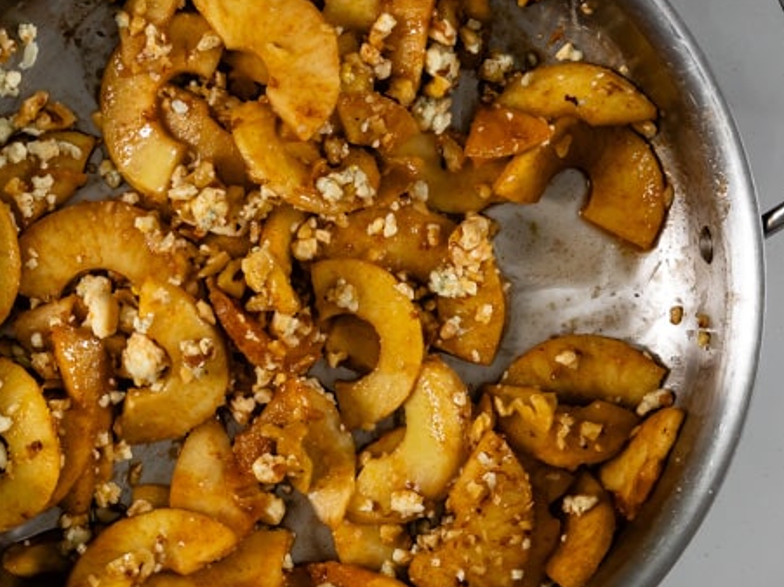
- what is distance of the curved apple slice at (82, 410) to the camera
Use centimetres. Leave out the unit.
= 51.5
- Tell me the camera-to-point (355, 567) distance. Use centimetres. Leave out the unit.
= 52.2
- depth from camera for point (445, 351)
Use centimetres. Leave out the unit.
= 53.5
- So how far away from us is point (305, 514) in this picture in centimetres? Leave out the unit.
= 53.2
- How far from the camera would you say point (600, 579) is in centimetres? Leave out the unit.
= 51.0
